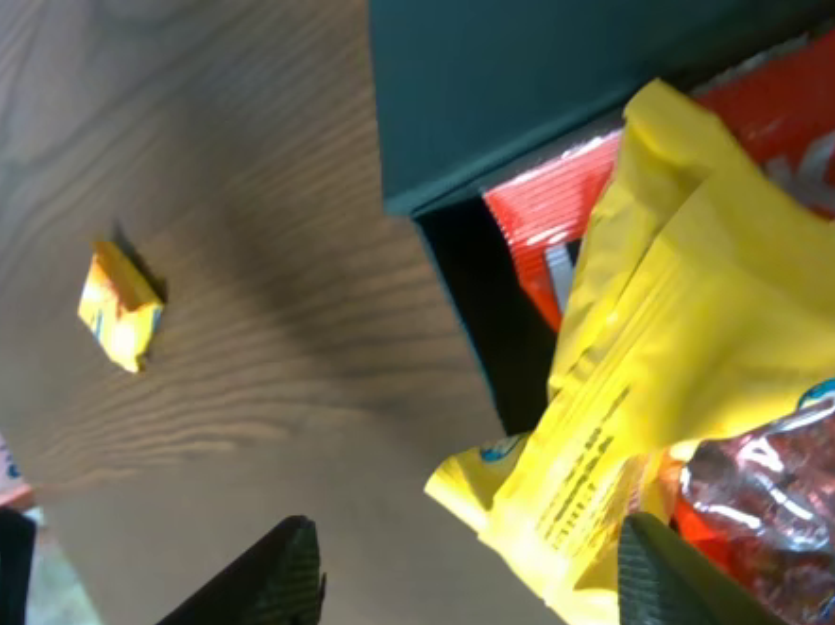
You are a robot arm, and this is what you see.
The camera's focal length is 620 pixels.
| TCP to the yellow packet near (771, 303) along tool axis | 3 centimeters |
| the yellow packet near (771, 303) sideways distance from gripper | right by 5 centimeters |
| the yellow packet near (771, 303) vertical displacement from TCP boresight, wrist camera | up by 3 centimeters |
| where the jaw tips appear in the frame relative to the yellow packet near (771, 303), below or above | below |
